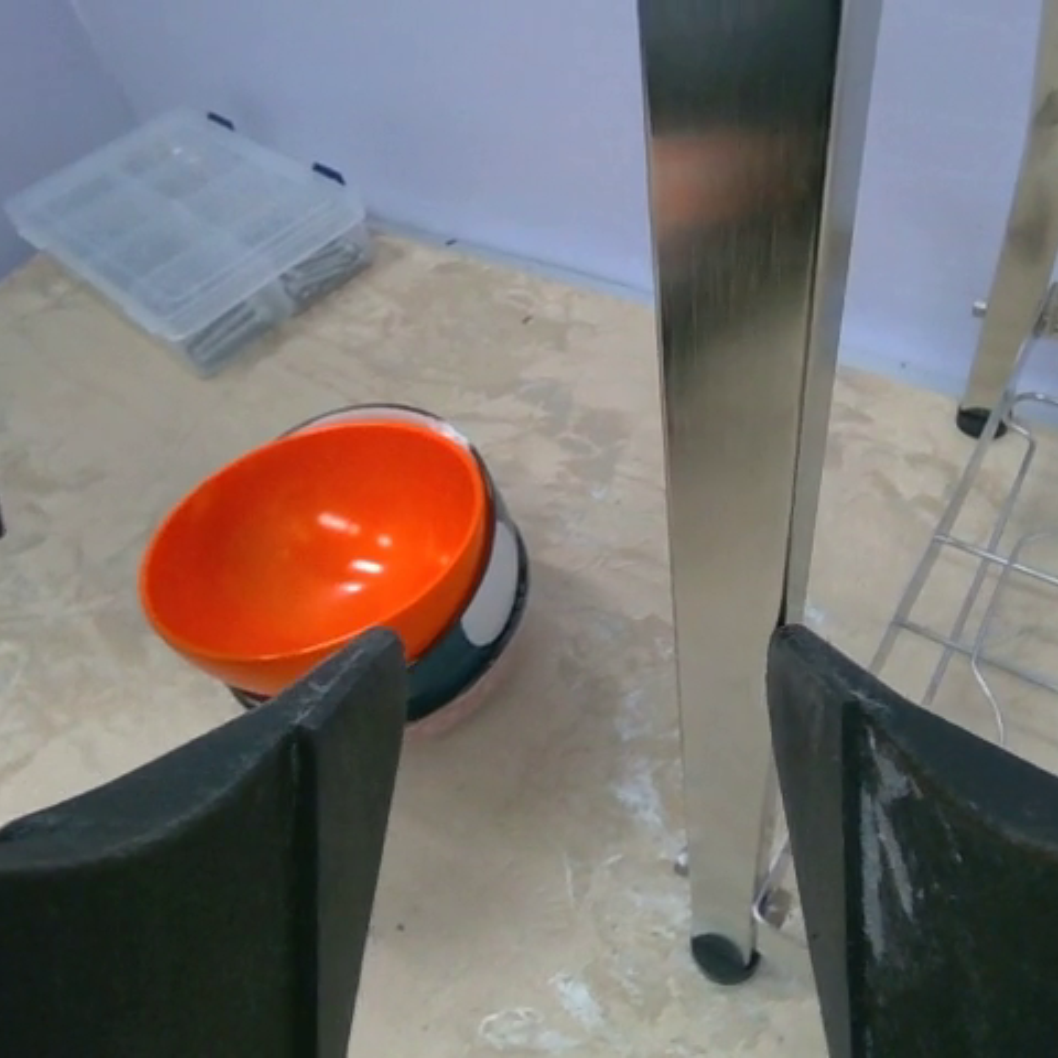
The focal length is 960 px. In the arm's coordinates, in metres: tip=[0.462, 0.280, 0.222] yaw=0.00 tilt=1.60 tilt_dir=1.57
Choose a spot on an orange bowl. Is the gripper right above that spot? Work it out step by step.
Orange bowl: at (320, 545)
Where the gripper would land: (677, 1002)
Error right in the image ≈ -0.113 m
Error up in the image ≈ 0.132 m
Image right, in the arm's axes = (cos(yaw), sin(yaw)) = (cos(0.00), sin(0.00)) = (1.000, 0.000)
Image up, in the arm's axes = (-sin(yaw), cos(yaw)) = (0.000, 1.000)
Move = error right × image right + error up × image up = -0.113 × (1.000, 0.000) + 0.132 × (0.000, 1.000) = (-0.113, 0.132) m
New position = tip + move = (0.462, 0.280) + (-0.113, 0.132) = (0.349, 0.412) m
Length of the move = √((-0.113)² + 0.132²) = 0.174 m
Lined up (within 0.02 m)? 0.174 ≥ 0.02, so no
